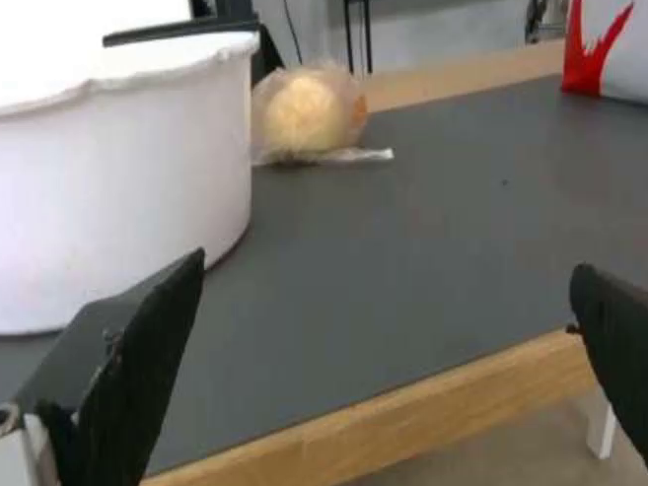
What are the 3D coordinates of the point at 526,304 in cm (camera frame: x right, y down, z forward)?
(9.7, 2.2, 22.5)

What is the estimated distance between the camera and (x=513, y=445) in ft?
4.171

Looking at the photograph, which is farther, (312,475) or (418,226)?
(418,226)

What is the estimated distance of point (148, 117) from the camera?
231 mm

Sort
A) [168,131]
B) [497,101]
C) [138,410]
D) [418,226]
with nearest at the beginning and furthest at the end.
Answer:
[138,410], [168,131], [418,226], [497,101]

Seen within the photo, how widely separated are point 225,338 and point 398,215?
14.2cm

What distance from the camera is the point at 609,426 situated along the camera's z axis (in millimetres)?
1210

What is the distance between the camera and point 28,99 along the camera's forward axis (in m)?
0.201

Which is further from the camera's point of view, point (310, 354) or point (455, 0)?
point (455, 0)

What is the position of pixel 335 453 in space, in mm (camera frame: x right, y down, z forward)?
(5, 63, 188)

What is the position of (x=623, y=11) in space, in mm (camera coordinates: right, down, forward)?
(273, -158, 434)

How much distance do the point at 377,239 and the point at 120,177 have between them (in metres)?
0.147

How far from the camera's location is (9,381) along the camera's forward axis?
222 millimetres

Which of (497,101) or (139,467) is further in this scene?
(497,101)

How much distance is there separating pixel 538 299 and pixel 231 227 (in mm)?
178

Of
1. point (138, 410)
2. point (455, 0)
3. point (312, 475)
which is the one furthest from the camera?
point (455, 0)

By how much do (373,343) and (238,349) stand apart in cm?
6.3

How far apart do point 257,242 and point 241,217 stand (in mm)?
16

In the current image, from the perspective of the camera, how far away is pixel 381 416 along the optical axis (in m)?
0.188

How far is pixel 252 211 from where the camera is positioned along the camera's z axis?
0.366 metres

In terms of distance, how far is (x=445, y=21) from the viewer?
3.254 m

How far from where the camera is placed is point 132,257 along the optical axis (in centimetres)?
24.8
